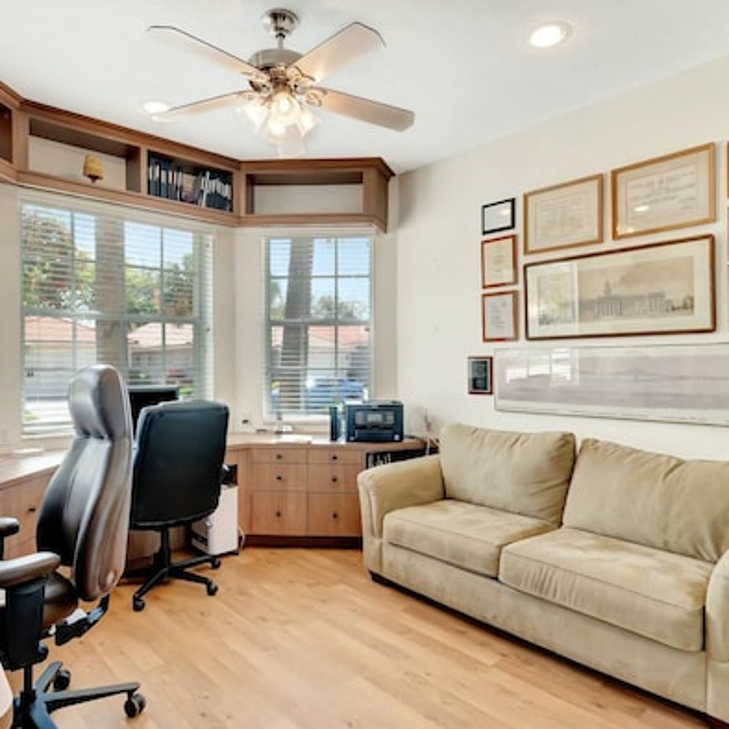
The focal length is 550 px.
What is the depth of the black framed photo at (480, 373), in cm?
364.4
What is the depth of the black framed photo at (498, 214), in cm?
353.7
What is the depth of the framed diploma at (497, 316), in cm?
353.1
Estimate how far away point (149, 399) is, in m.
3.516
